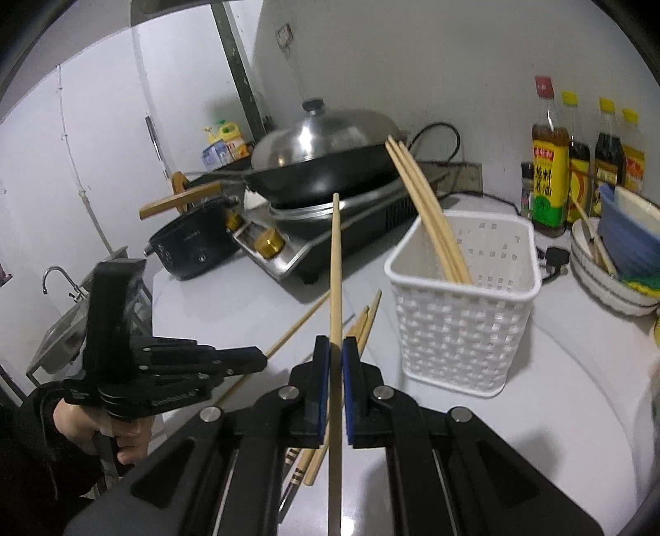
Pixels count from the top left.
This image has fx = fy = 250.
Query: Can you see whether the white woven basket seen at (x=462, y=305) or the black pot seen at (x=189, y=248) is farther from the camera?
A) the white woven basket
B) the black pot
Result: B
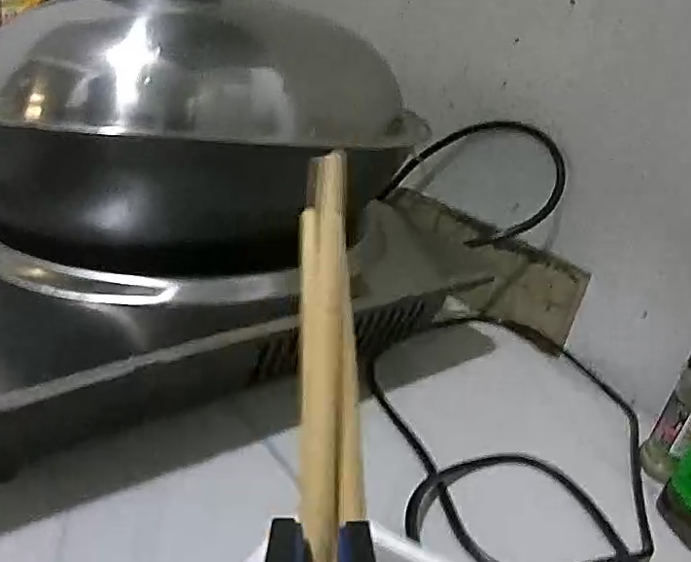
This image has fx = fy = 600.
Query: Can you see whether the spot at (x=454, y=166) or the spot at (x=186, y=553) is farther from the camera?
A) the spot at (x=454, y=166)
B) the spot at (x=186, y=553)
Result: A
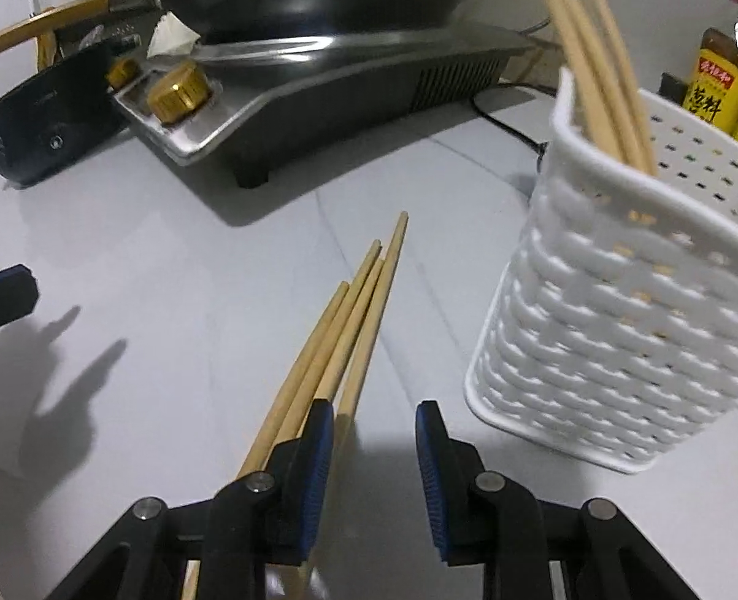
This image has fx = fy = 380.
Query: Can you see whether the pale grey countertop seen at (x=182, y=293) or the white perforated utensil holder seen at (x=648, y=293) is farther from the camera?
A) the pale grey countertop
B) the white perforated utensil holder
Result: A
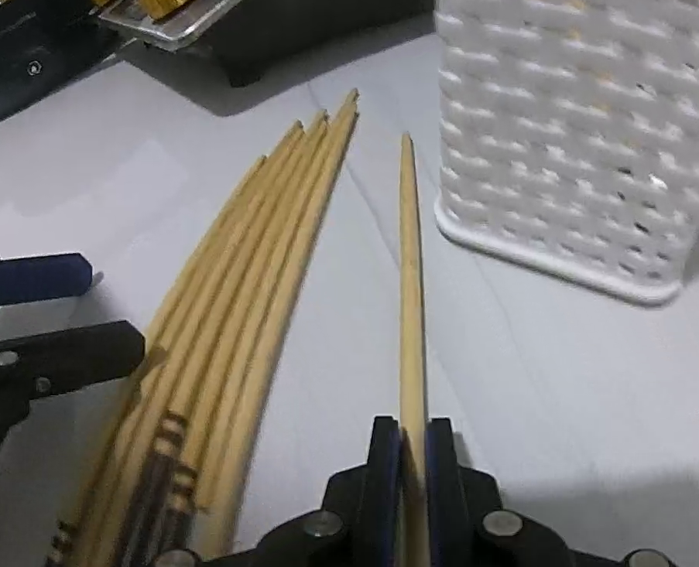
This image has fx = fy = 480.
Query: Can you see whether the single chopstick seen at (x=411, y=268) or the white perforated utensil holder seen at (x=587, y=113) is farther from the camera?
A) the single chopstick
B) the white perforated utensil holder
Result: A
